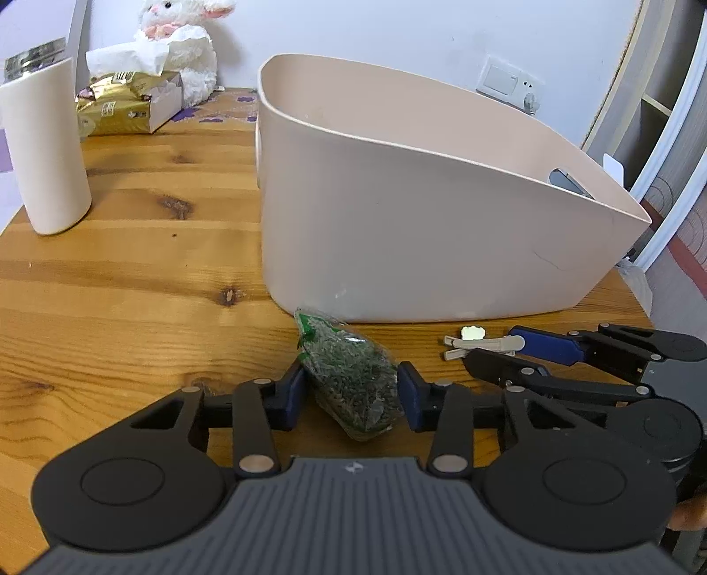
Can you tell how far the beige plastic bin at column 420, row 230 is from the camera? Roughly is fine.

Roughly 13 centimetres

Please tell me the depth of the wooden table at column 133, row 274 as seen from the camera. Roughly is fine.

Roughly 18 centimetres

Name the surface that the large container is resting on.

A wooden table

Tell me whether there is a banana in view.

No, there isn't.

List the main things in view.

A beige plastic bin, a small clear packet with green contents, a white bottle, a gold packet, a white plush toy, a wall switch and socket panel, black grippers and a wooden table are in view.

How much is the distance from the wooden table at column 133, row 274 to the beige plastic bin at column 420, row 230? Roughly is fine.

Roughly 18 centimetres

